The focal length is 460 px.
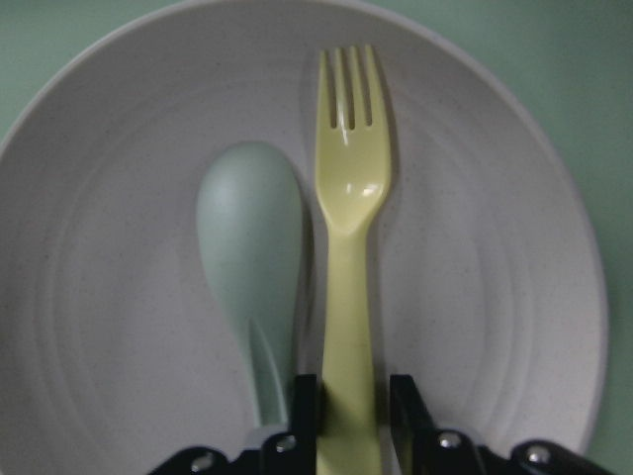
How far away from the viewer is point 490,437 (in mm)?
153

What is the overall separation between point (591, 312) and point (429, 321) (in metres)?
0.048

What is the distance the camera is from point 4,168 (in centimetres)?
14.4

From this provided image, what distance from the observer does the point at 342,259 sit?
150 millimetres

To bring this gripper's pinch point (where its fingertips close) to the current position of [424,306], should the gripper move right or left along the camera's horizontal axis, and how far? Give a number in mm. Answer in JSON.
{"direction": "right", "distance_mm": 24}

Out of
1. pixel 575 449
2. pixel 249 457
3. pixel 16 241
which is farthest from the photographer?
pixel 16 241

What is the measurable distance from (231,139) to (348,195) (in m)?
0.045

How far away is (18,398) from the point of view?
155mm

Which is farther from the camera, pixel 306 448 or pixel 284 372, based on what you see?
pixel 284 372

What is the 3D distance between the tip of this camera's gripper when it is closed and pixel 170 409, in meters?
0.067

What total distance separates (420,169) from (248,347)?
0.083 m

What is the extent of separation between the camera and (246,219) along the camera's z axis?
14.8 centimetres

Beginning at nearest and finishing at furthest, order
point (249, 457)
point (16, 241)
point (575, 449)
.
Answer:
point (249, 457), point (575, 449), point (16, 241)

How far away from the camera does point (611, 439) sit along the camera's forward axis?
0.152 meters

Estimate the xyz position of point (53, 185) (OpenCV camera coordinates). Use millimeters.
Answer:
(-89, -18, 154)

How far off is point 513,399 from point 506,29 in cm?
12.5

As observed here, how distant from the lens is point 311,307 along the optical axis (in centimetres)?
16.0

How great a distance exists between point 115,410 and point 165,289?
0.160 feet

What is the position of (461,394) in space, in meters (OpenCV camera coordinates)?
(0.049, 0.053, 0.155)

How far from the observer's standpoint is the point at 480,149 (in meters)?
0.144

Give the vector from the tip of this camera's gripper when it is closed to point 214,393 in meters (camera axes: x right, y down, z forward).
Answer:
(-0.050, -0.002, 0.006)

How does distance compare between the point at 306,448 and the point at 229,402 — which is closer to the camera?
the point at 306,448

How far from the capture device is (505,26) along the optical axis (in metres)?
0.155

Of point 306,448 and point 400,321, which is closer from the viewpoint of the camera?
point 306,448

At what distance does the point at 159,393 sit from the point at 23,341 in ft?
0.163

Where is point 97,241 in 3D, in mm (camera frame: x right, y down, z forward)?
(-78, 1, 162)
